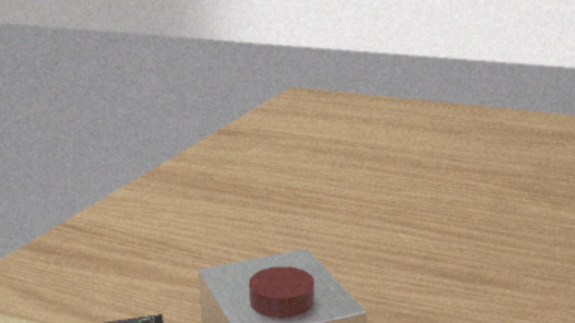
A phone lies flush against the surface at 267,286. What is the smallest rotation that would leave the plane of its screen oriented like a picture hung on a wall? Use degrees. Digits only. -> 90
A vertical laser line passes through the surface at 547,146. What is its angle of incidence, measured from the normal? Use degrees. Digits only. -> 0
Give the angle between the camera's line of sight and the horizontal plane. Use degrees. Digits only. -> 20
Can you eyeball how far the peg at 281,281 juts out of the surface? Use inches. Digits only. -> 0.4
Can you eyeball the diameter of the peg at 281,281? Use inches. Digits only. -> 1.0
